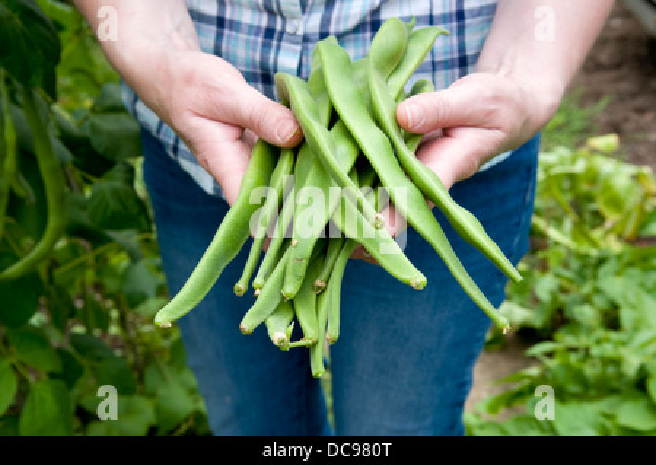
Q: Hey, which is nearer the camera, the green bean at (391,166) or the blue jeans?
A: The green bean.
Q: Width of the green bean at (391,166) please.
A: ~0.7 inches.
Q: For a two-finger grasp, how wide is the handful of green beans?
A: ~9.3 inches.
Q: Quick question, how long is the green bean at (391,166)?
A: ~10.4 inches.
